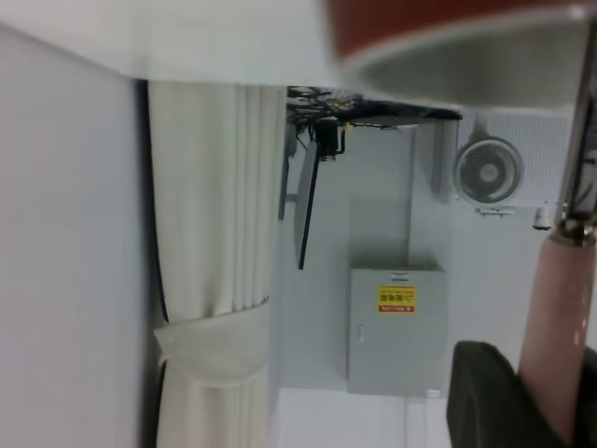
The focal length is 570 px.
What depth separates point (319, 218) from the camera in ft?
9.58

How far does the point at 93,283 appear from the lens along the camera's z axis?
58.9cm

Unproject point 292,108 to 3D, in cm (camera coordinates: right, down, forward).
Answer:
(-0.3, -35.0, 165.1)

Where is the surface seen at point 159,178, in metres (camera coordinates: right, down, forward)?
(-0.164, -0.061, 0.697)

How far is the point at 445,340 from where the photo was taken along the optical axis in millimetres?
2936

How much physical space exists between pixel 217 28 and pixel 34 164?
0.631 ft

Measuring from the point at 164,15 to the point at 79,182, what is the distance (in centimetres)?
23.9

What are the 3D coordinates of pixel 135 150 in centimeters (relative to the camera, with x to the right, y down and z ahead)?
(-18.4, -9.2, 66.7)

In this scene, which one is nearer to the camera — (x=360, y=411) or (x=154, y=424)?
(x=154, y=424)

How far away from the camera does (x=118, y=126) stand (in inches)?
24.21

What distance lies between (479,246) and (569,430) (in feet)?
9.32

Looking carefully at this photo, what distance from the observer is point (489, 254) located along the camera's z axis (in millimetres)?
2821

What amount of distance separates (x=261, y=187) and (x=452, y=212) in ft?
7.16

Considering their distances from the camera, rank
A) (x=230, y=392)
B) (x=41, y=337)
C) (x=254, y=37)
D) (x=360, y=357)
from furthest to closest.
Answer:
1. (x=360, y=357)
2. (x=230, y=392)
3. (x=41, y=337)
4. (x=254, y=37)

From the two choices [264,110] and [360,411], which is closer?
[264,110]

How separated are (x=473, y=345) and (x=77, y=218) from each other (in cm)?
48.4

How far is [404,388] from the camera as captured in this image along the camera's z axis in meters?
3.03

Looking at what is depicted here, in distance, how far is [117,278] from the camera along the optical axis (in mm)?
648

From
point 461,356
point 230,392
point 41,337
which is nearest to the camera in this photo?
point 461,356

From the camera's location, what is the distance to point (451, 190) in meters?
2.78

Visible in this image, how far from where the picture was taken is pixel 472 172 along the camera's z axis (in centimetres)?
249.3

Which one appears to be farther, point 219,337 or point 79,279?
point 219,337

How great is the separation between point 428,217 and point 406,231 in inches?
5.12
